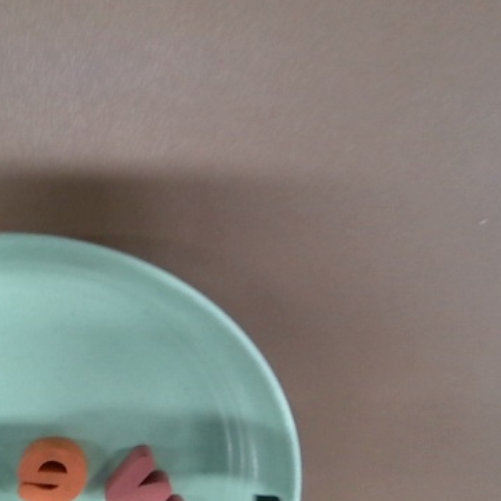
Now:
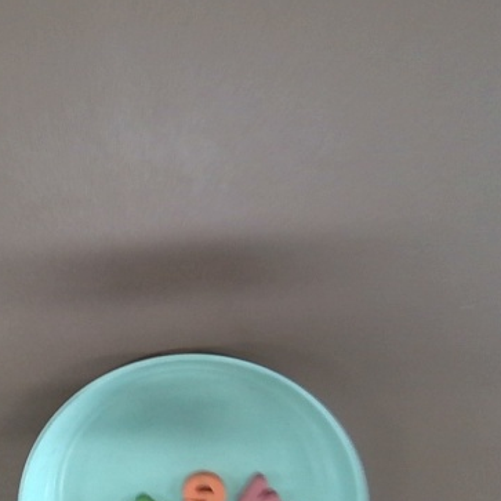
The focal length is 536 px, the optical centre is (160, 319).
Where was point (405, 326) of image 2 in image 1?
[393, 238]
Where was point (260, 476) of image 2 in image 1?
[145, 452]
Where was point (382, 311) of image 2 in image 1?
[365, 209]
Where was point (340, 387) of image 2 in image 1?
[283, 324]
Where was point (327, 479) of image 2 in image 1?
[246, 463]
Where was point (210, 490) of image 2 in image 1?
[63, 469]
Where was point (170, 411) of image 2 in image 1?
[6, 340]
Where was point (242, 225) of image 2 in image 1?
[157, 21]
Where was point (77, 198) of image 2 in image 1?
out of view
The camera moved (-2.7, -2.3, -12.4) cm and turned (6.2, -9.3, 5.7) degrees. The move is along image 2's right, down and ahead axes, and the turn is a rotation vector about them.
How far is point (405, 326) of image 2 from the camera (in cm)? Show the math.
Same point in image 1: (393, 238)
Lens distortion: small
Without the rotation = (393, 238) rotated by (-6.2, 9.3, -5.7) degrees = (494, 263)
Disparity in x = 494 - 405 = 89 px
Pixels from centre = 494 - 160 = 334 px
Depth = (focal length * move right - pixels from centre * move ahead) / disparity = (536 * (-2.7) - 334 * (-12.4)) / 89 = (-1447.2 - (-4141.6)) / 89 = 2694.4 / 89 = 30.3 cm
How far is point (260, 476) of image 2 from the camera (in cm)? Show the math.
Same point in image 1: (145, 452)
Lens distortion: small
Without the rotation = (145, 452) rotated by (-6.2, 9.3, -5.7) degrees = (250, 514)
Disparity in y = 514 - 476 = 38 px
Pixels from centre = 514 - 319 = 195 px
Depth = (focal length * move down - pixels from centre * move ahead) / disparity = (536 * (-2.3) - 195 * (-12.4)) / 38 = (-1232.8 - (-2418)) / 38 = 1185.2 / 38 = 31.2 cm
